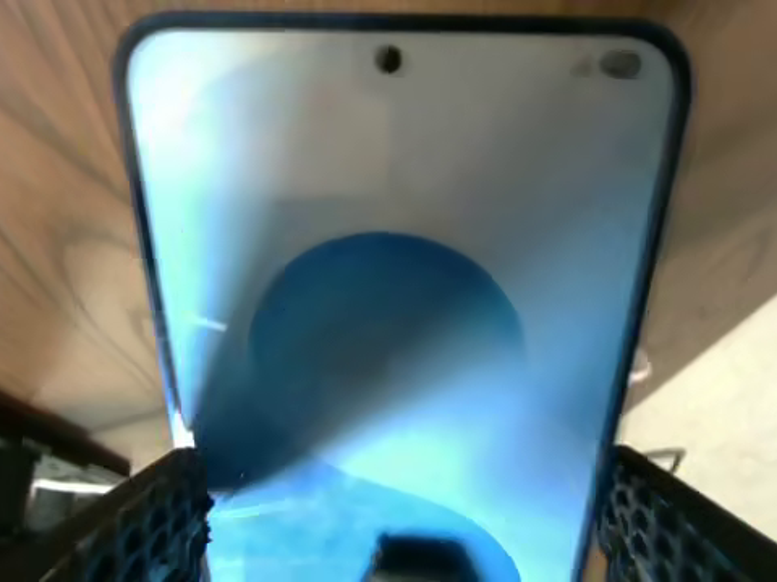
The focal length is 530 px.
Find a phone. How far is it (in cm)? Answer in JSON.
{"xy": [400, 168], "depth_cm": 6.8}
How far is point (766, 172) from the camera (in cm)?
33.7
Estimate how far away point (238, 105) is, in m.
0.066
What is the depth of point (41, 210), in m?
0.258
